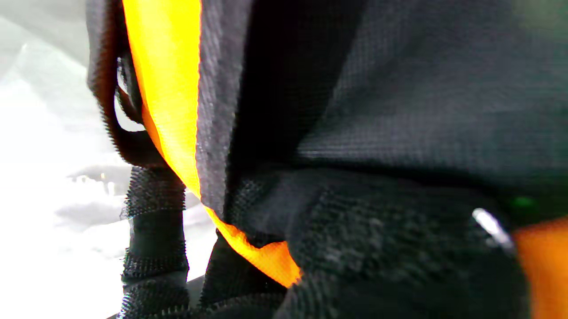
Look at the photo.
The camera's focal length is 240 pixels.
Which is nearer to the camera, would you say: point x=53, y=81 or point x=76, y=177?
point x=53, y=81
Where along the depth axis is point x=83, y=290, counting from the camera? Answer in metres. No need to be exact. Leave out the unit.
0.62
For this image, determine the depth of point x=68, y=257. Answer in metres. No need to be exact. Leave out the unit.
0.57
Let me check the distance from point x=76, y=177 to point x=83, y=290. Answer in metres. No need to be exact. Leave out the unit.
0.33
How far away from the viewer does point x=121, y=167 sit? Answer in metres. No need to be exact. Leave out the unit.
0.55
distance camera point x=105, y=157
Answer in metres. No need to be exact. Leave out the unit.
0.53
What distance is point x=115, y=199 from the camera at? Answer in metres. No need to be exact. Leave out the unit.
0.57
